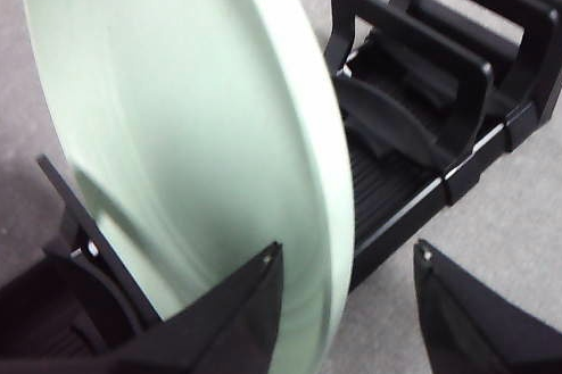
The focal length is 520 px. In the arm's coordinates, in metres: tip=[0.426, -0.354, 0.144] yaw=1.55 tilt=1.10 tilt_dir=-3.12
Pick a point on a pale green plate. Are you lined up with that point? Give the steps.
Pale green plate: pixel (184, 76)
Spot straight below the gripper: (348, 258)
Gap right in the image ≈ -0.046 m
Gap up in the image ≈ 0.050 m
Image right, in the arm's axes = (cos(yaw), sin(yaw)) = (cos(1.55), sin(1.55)) = (0.021, 1.000)
Image up, in the arm's axes = (-sin(yaw), cos(yaw)) = (-1.000, 0.021)
Move = gap right × image right + gap up × image up = -0.046 × (0.021, 1.000) + 0.050 × (-1.000, 0.021) = (-0.051, -0.045) m
Target = tip + move = (0.426, -0.354) + (-0.051, -0.045) = (0.375, -0.399) m
Distance to move = √((-0.051)² + (-0.045)²) = 0.068 m
Lined up (within 0.02 m)? 0.068 ≥ 0.02, so no
